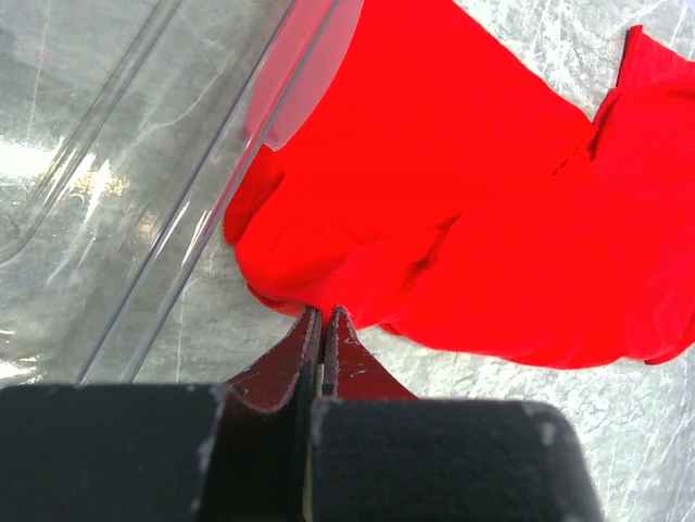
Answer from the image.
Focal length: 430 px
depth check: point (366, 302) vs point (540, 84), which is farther Point (540, 84)
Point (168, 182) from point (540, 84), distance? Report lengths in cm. Approx. 33.0 cm
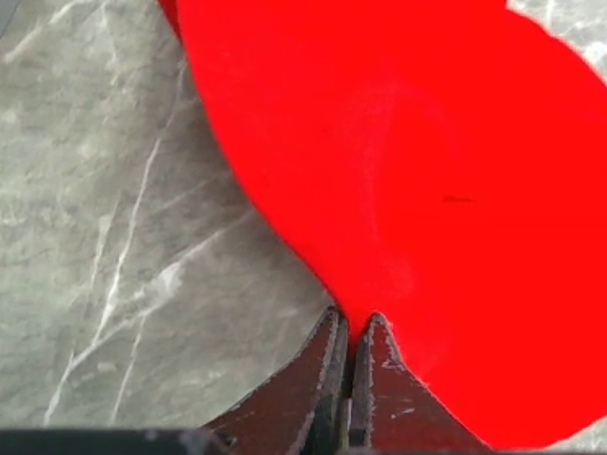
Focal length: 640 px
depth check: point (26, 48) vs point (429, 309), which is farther Point (429, 309)
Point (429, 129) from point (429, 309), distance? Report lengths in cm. Approx. 11.8 cm
